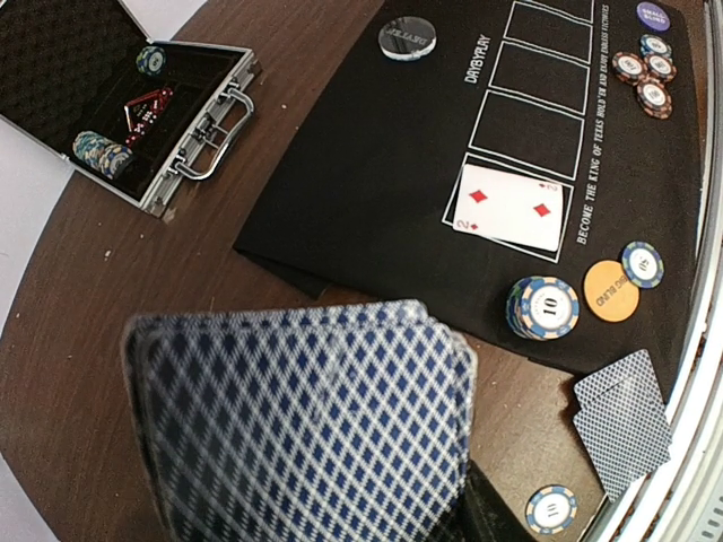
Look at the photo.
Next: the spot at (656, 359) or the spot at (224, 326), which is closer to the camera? The spot at (224, 326)
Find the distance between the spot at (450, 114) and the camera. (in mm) 314 mm
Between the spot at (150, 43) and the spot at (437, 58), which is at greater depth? The spot at (150, 43)
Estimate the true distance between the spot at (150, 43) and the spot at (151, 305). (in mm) 369 mm
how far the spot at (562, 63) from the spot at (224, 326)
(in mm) 405 mm
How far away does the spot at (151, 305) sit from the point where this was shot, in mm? 324 mm
